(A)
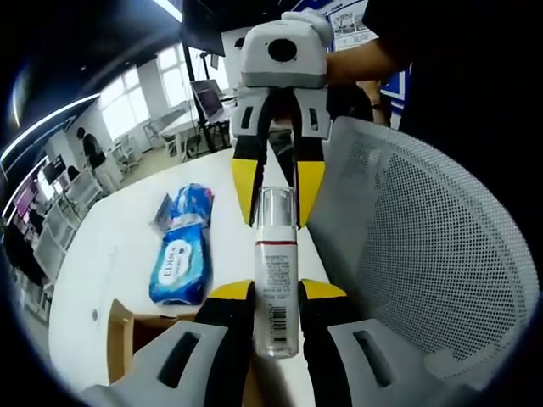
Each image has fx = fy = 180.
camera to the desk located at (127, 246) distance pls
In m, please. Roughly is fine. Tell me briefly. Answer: Close to 0.38 metres.
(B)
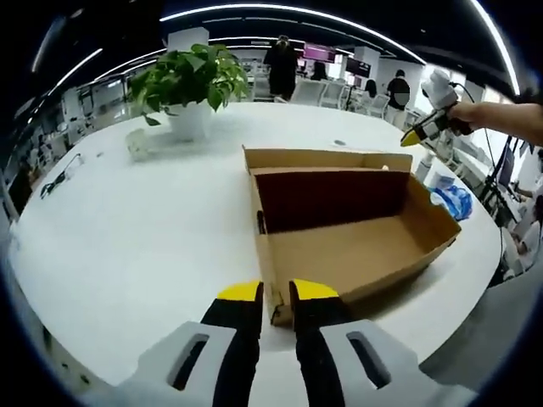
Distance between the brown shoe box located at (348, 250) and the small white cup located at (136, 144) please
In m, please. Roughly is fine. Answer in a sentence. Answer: It's about 0.55 metres.
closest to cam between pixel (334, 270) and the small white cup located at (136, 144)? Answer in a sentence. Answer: Pixel (334, 270) is nearer the lens.
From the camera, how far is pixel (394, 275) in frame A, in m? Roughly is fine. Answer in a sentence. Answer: I'd estimate 0.17 metres.
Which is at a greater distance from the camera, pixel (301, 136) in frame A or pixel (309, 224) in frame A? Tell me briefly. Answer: Probably pixel (309, 224) in frame A.
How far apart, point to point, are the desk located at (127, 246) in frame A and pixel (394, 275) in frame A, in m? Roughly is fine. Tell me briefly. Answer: Straight line: 0.62 metres.
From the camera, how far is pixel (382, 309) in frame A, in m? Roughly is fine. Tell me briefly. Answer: Close to 0.17 metres.
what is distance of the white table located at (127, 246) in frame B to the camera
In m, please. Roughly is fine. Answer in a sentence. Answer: It's about 0.20 metres away.
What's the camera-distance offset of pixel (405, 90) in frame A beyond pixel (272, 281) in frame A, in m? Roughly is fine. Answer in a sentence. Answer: That's about 0.93 metres.
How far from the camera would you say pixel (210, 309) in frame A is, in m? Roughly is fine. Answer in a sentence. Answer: That's 0.07 metres.
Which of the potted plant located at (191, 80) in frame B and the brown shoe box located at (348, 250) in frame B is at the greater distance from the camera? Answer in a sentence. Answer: The potted plant is deeper.
